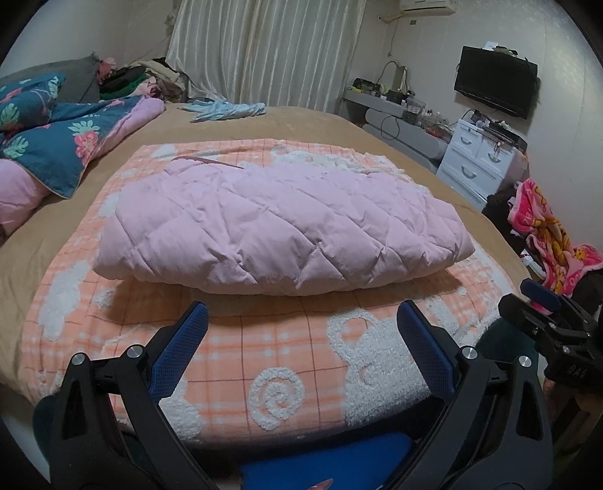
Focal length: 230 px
the pink quilted garment at <279, 222> depth estimate: 0.265 meters
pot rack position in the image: not in view
